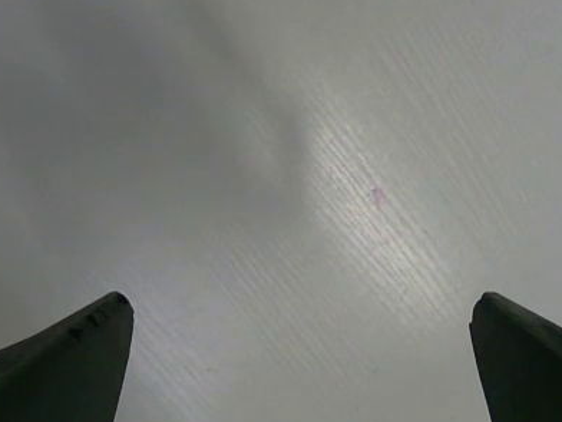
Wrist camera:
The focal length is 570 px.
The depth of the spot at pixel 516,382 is 0.115 m.
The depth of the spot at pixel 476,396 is 0.341 m.
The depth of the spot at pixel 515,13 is 0.294 m.
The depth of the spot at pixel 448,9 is 0.291 m.
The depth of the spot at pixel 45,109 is 0.286 m.
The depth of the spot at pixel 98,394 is 0.125 m.
